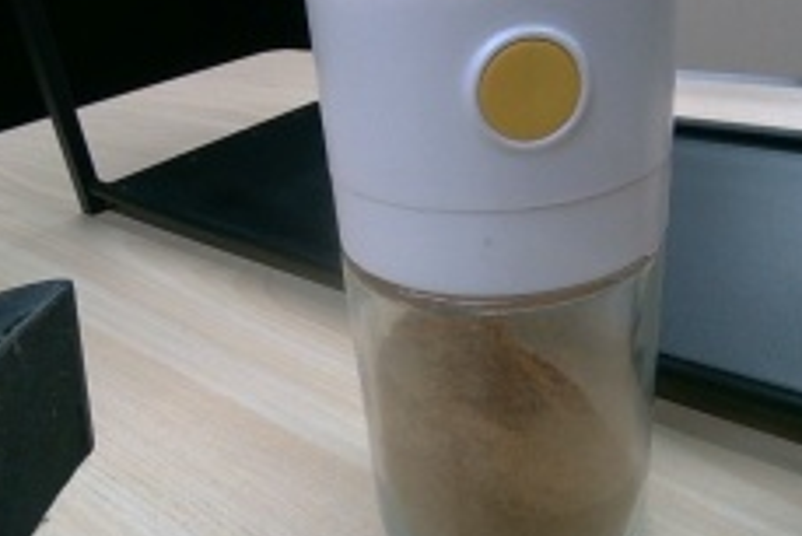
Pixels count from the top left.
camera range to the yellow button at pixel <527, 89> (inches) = 4.5
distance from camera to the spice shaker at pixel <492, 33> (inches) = 4.4
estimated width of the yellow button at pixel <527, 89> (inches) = 0.6
